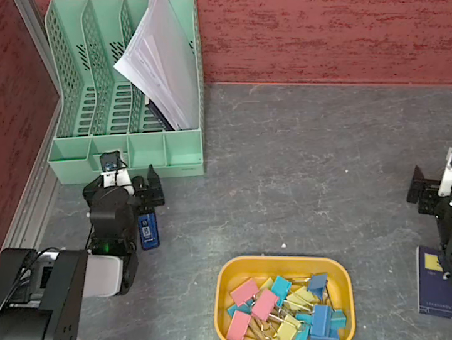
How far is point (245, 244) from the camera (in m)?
0.941
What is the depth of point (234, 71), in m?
1.241
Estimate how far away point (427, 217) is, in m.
0.993
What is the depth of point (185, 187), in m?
1.031
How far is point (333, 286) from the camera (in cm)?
88.2
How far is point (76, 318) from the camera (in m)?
0.503
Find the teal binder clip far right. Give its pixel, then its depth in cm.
(279, 290), 84.2 cm
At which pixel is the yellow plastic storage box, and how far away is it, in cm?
(341, 270), 84.7 cm
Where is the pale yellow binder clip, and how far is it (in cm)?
(299, 300), 84.7 cm
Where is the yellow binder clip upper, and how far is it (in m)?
(286, 332), 0.804 m
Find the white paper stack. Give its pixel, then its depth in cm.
(160, 58), 95.6 cm
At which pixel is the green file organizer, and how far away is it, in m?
(101, 113), 1.111 m
